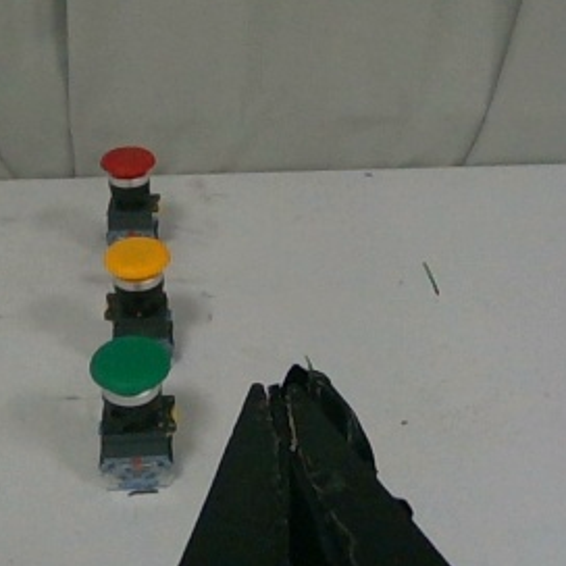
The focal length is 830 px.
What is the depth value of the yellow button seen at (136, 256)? 18.7 inches
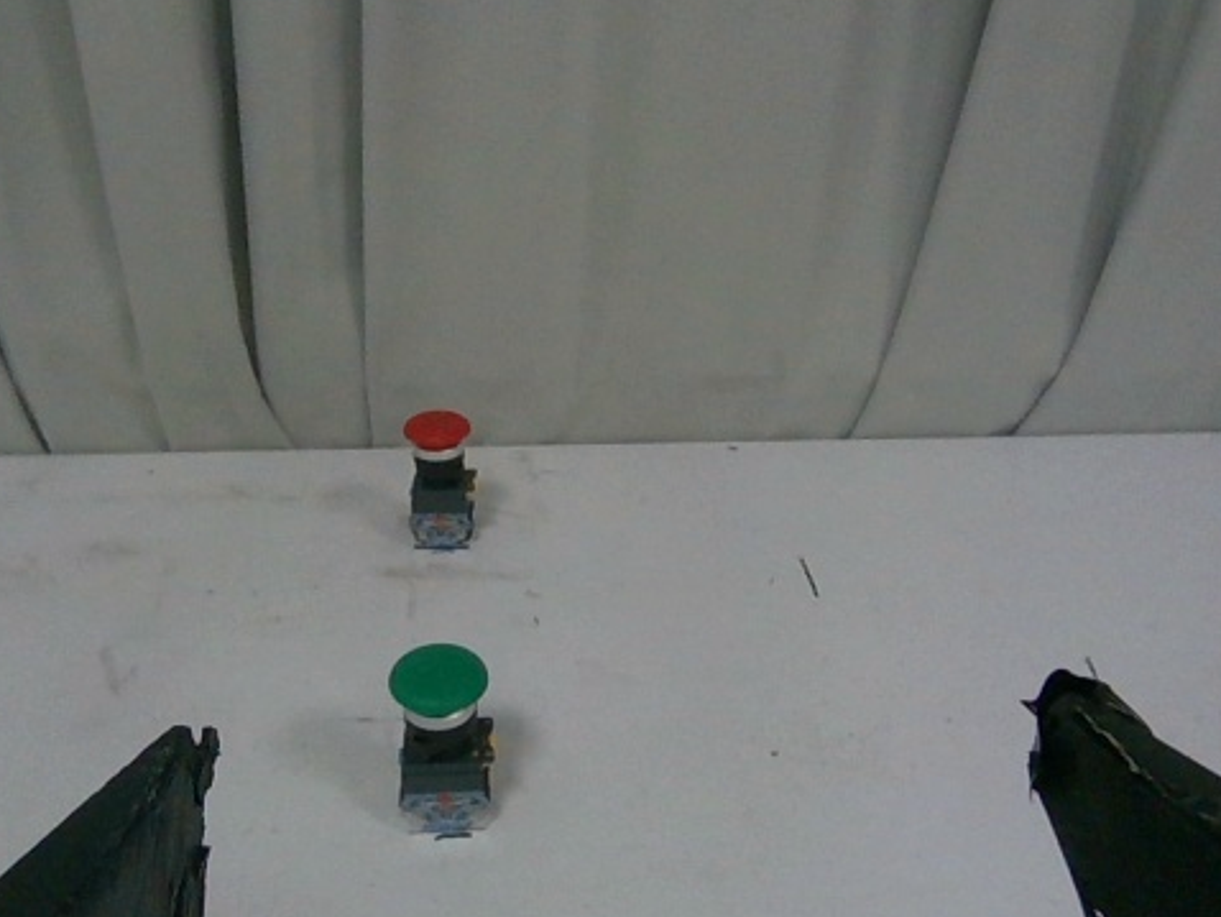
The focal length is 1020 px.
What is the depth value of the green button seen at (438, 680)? 15.5 inches
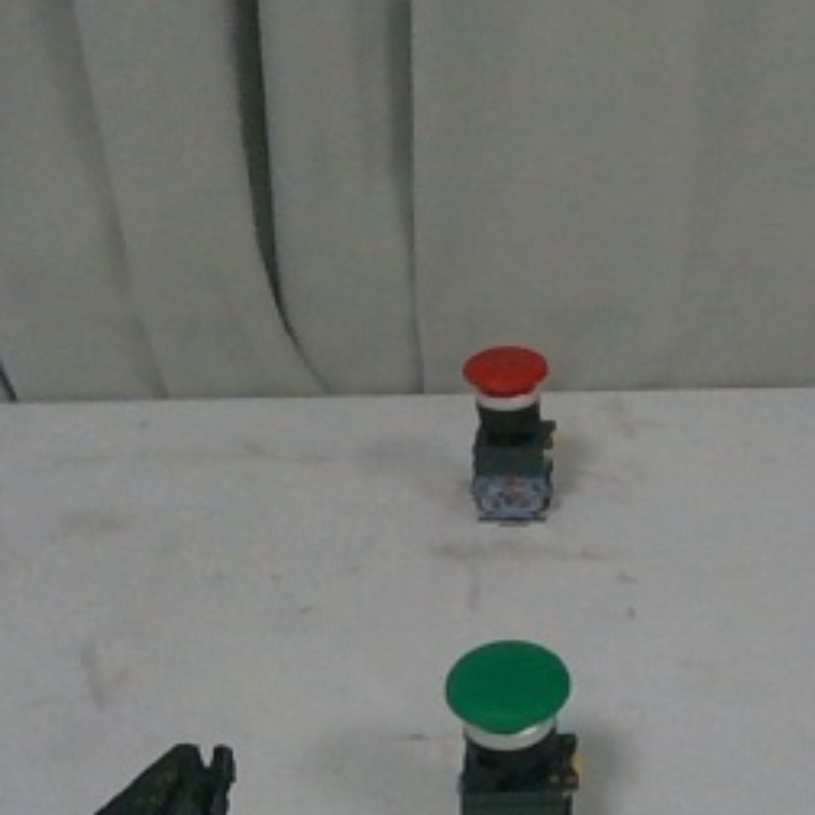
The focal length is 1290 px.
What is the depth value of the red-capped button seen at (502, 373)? 22.7 inches
